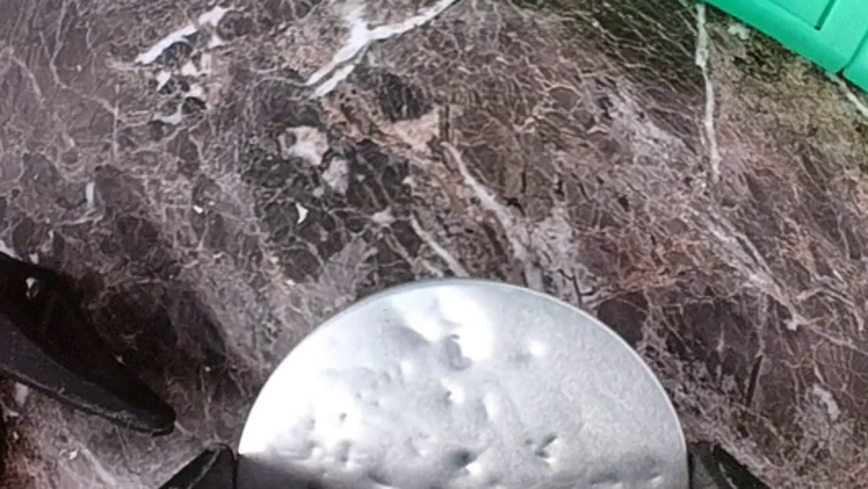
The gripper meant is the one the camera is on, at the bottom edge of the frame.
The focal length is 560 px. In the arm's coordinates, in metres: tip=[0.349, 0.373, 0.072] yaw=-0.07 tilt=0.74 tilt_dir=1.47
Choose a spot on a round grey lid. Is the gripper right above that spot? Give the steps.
Round grey lid: at (461, 434)
Where the gripper would land: (461, 481)
Gap right in the image: about 0.000 m
Gap up in the image: about 0.010 m
Image right, in the arm's axes = (cos(yaw), sin(yaw)) = (cos(-0.07), sin(-0.07)) = (0.998, -0.070)
Image up, in the arm's axes = (-sin(yaw), cos(yaw)) = (0.070, 0.998)
Move = gap right * image right + gap up * image up = 0.000 * (0.998, -0.070) + 0.010 * (0.070, 0.998) = (0.001, 0.010) m
New position = tip + move = (0.349, 0.373) + (0.001, 0.010) = (0.350, 0.383) m
Length of the move = sqrt(0.001^2 + 0.010^2) = 0.010 m
Lined up (within 0.02 m)? 0.010 < 0.02, so yes
